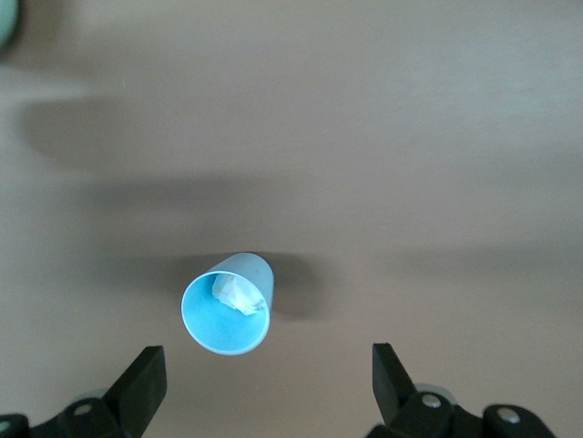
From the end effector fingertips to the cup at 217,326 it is 17.2 cm.
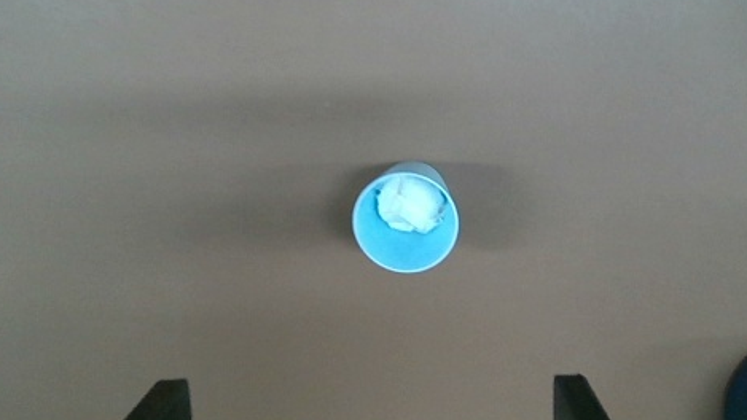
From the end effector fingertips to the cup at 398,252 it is 32.6 cm.
